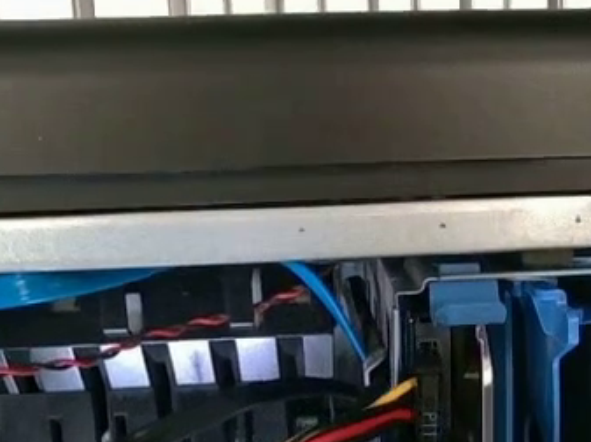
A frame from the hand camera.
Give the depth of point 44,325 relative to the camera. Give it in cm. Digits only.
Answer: 21.7
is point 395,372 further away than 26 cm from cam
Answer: no
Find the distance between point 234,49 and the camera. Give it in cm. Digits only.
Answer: 14.0
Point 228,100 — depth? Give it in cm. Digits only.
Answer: 13.8
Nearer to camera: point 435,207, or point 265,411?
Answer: point 435,207
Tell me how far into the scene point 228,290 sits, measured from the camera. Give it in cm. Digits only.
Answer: 20.6
